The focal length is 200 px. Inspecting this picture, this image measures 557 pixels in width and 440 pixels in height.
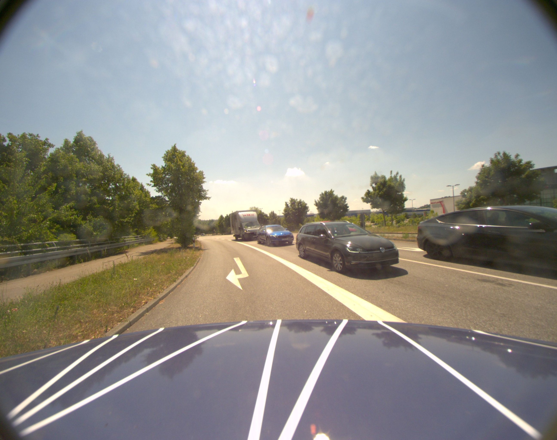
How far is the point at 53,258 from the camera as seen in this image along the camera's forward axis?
27.7 ft

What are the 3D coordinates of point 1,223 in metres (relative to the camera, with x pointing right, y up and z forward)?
(-10.05, -0.07, 7.07)

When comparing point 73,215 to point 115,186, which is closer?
point 73,215

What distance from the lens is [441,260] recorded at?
614cm

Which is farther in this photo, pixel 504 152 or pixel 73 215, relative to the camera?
pixel 504 152

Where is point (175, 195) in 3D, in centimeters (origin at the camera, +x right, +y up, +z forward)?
(-859, 216, 1606)

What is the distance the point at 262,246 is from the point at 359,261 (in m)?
9.90

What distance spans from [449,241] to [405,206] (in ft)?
111

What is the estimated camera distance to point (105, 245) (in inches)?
504

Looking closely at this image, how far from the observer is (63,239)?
9236 millimetres

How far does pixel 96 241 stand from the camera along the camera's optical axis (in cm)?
1136

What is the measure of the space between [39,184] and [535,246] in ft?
61.7

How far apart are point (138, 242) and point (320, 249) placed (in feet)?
68.3

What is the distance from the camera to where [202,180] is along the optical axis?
16348mm

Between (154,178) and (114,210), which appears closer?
(114,210)

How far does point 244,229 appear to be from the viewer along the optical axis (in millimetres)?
19981

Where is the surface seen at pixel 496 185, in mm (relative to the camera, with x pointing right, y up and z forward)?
(23729, 3983, 21346)

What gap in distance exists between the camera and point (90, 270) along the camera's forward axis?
844 cm

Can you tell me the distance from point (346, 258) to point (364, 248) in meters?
0.59

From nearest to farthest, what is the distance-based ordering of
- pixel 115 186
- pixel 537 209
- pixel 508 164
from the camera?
pixel 115 186 → pixel 508 164 → pixel 537 209

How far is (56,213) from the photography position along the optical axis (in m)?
10.0

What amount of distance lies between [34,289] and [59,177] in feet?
27.9

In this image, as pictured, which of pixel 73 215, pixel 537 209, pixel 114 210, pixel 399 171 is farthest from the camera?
pixel 537 209
